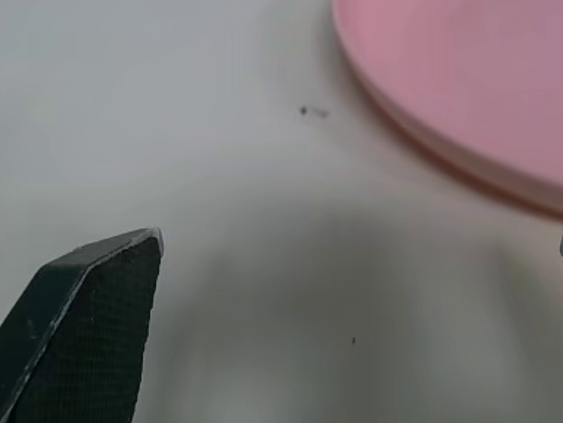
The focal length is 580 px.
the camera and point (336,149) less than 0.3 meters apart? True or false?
True.

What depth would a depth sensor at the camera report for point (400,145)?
0.174 meters from the camera.

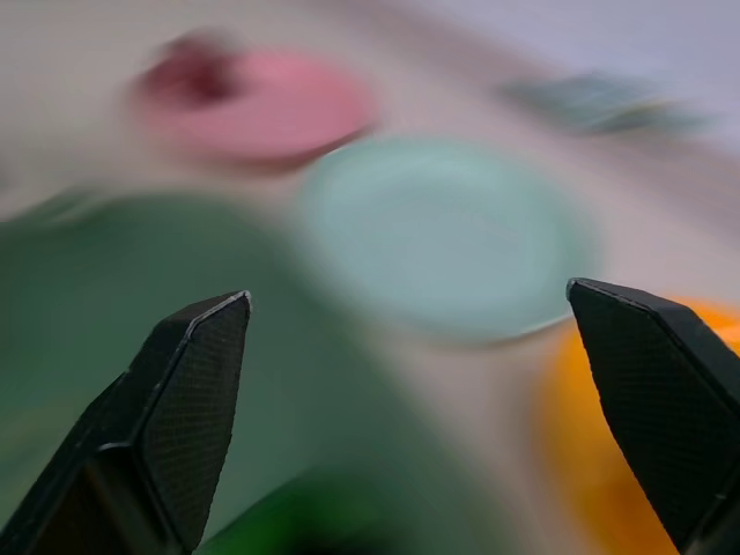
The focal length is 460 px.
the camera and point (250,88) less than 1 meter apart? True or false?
True.

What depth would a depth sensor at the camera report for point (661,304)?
0.077 meters from the camera.

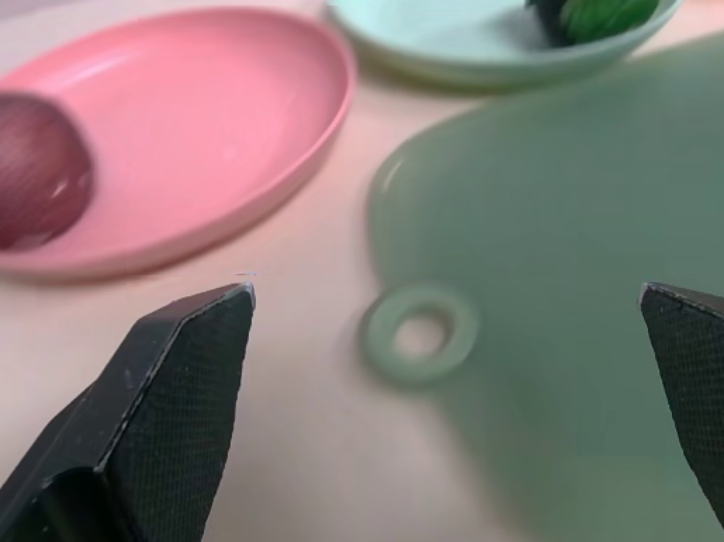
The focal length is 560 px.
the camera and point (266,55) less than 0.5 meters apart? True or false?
True.

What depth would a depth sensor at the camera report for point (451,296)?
0.182 meters from the camera.

